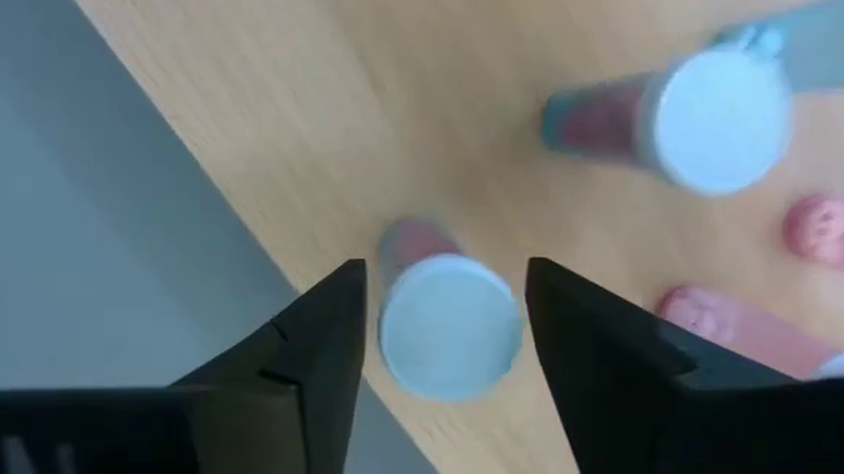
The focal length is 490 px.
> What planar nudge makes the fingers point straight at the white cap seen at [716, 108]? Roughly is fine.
right: 0.05 m / up: 0.04 m
